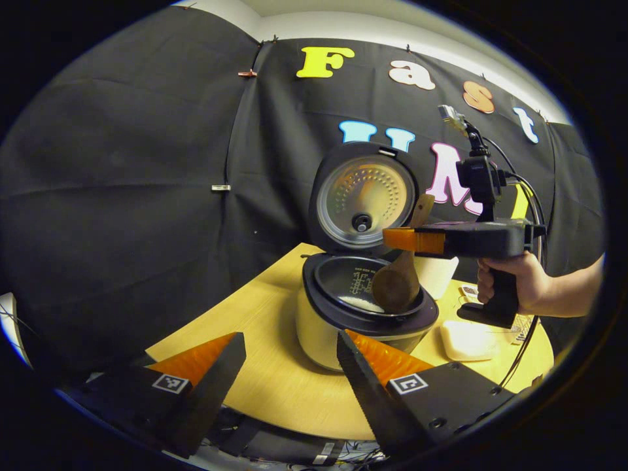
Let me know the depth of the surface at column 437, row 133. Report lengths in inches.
27 inches.
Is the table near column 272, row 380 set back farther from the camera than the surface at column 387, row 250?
No.
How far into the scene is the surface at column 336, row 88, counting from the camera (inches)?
29 inches.
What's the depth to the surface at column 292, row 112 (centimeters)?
80 centimeters.
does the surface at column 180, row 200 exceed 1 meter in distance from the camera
No.
